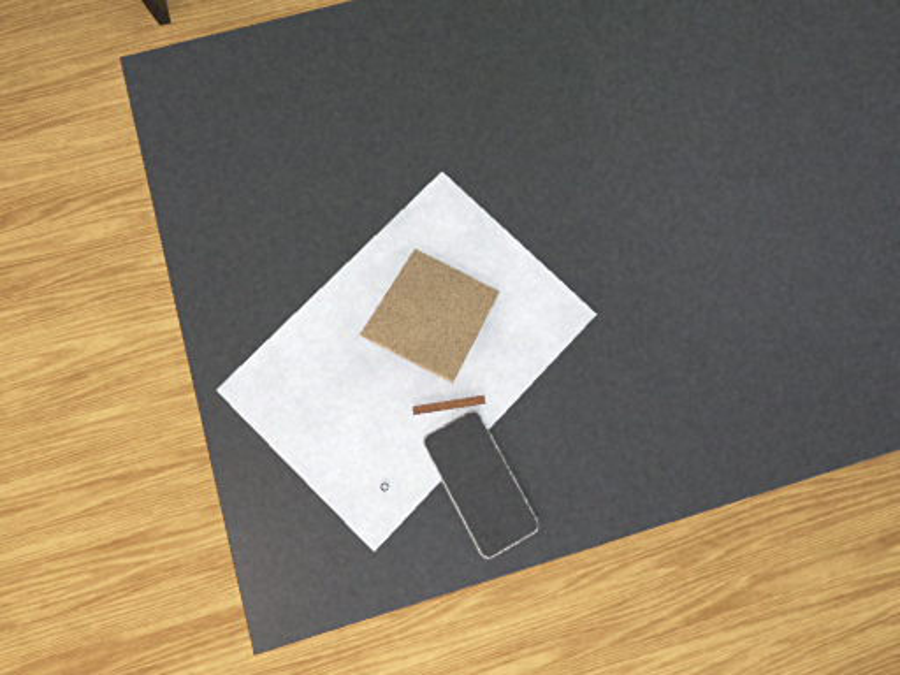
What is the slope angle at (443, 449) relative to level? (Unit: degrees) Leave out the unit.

0

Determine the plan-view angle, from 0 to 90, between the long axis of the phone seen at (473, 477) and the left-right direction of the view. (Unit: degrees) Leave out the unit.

62

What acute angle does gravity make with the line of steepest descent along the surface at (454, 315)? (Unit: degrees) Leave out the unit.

71

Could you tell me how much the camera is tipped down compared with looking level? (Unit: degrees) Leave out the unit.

82

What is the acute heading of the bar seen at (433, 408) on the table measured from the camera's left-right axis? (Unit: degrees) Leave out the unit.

9

